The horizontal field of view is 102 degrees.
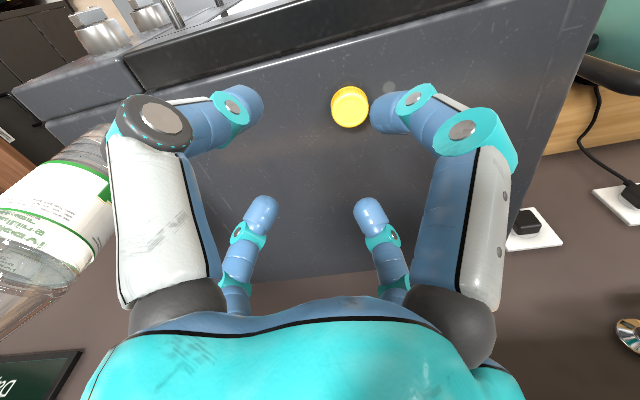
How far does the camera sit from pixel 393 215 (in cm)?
31.9

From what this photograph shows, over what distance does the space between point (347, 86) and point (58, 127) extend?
267mm

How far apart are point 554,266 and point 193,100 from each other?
541mm

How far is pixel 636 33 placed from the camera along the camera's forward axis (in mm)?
320

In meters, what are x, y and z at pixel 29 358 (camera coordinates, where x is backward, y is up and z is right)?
(-0.506, -0.309, -0.567)

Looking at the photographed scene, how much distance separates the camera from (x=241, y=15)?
19.1cm

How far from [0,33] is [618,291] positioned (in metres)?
1.600

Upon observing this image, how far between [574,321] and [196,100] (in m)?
0.511

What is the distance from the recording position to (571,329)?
0.347 meters

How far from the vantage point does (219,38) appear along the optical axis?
0.190 meters

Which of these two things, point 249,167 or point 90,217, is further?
point 249,167

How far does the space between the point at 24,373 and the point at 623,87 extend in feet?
3.330

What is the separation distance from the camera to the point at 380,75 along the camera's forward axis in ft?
0.674

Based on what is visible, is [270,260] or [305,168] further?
[270,260]

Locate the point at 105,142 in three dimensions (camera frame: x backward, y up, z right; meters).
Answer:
(-0.058, 0.013, -0.048)

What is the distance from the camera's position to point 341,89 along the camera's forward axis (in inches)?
8.33

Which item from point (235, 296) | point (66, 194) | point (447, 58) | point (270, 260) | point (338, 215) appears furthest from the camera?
point (270, 260)

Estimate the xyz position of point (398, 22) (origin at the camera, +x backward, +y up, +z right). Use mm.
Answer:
(-190, 130, 58)

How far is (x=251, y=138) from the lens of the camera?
0.807 ft

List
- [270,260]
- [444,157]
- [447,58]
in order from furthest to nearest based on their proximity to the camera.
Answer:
[270,260], [447,58], [444,157]

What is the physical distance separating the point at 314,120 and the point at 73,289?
775 millimetres

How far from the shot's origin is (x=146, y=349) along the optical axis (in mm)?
34
